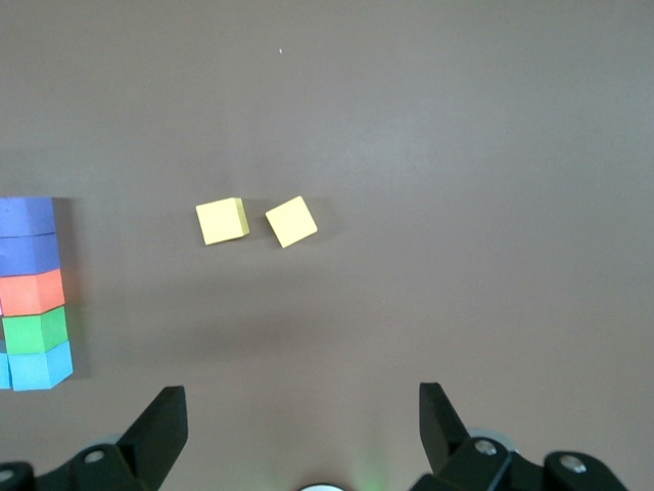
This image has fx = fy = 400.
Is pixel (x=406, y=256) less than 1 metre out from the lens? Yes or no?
Yes

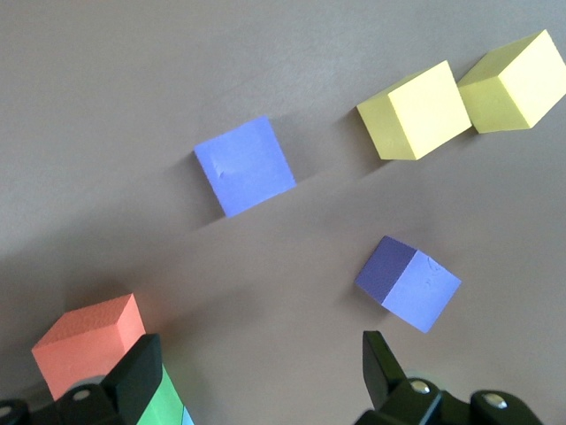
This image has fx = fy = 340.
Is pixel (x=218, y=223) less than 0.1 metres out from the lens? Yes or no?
No

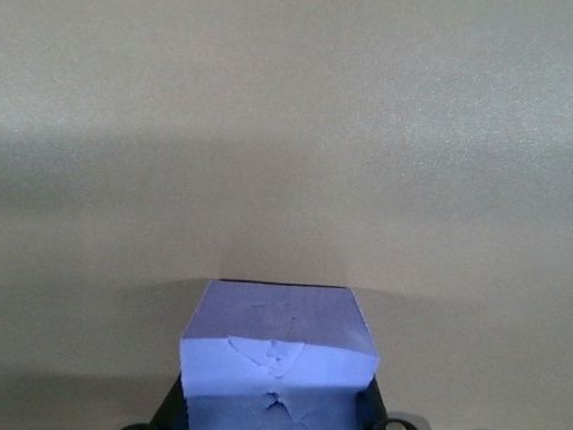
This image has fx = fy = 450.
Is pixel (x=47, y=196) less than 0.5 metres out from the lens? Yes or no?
Yes

